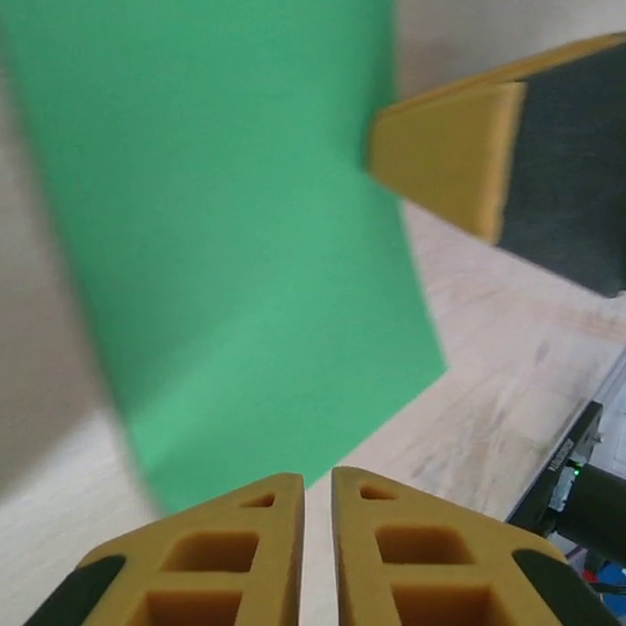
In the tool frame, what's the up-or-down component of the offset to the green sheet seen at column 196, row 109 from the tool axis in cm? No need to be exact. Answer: 6 up
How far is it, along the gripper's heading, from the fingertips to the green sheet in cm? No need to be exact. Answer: 3
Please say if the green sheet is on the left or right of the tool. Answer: left
